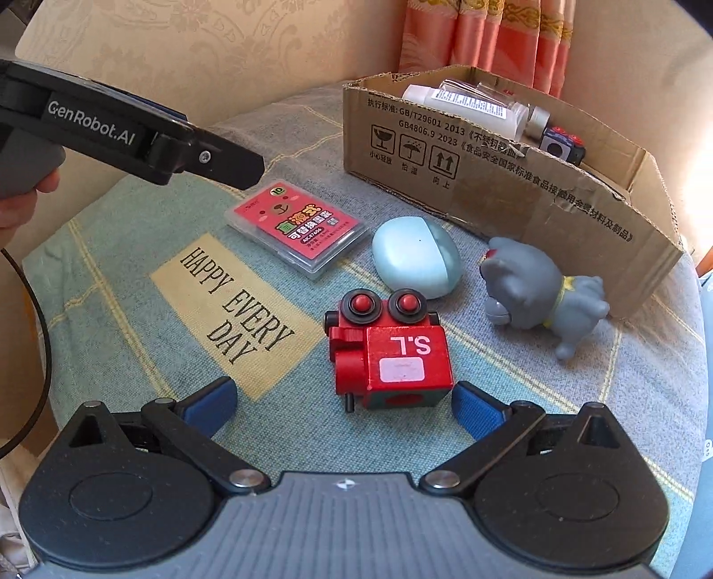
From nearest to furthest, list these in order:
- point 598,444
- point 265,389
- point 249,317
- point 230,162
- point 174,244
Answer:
point 598,444 < point 230,162 < point 265,389 < point 249,317 < point 174,244

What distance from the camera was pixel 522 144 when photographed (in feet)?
0.502

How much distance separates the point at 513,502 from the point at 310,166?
278mm

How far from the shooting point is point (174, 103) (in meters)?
0.284

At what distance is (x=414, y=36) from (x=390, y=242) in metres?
0.511

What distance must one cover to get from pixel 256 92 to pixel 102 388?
1.281 ft

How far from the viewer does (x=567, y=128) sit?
290mm

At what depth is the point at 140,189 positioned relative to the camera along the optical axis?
0.846 feet

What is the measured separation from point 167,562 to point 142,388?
142mm

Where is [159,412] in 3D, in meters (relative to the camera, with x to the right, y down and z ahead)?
(-0.051, 0.029, 0.078)

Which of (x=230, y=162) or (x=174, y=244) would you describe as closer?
(x=230, y=162)

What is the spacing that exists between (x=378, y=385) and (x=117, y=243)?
228 millimetres

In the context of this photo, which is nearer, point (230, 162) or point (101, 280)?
point (230, 162)

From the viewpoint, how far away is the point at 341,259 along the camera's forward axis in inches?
8.11

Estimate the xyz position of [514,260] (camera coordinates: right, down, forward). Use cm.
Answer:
(8.7, -2.3, 15.4)

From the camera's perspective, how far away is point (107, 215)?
0.237 metres

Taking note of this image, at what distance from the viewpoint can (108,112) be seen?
0.211 feet

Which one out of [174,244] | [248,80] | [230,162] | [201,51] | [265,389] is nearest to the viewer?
[230,162]

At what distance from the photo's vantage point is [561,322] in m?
0.149

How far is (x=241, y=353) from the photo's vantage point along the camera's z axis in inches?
6.52

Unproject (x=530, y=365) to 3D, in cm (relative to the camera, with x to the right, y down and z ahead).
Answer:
(10.4, 3.3, 16.3)

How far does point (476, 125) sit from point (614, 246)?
0.110m
